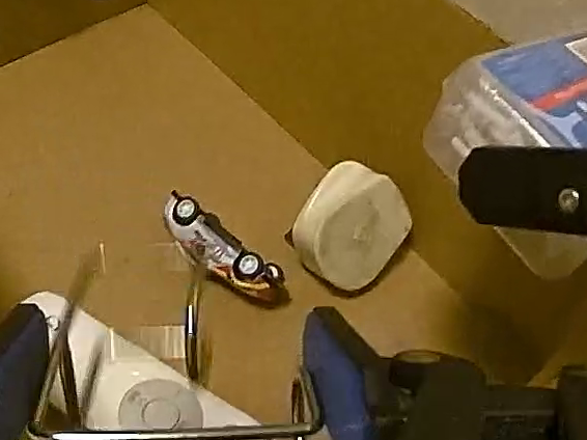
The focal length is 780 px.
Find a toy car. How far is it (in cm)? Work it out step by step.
Location: (224, 250)
Endpoints: (164, 208), (279, 301)
Span in the image = √((279 − 164)² + (301 − 208)²) = 148 px
Physical span ≈ 6.5 cm
Depth = focal length × physical span ÷ span in the image = 780 × 6.5 ÷ 148 = 34.3 cm
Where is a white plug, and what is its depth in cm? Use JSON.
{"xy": [351, 224], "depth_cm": 32.2}
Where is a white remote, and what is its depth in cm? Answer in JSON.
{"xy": [167, 411], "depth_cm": 28.0}
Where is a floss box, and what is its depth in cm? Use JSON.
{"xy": [571, 110], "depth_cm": 17.3}
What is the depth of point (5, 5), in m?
0.409
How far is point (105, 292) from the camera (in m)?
0.336
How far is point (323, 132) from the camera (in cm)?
38.4
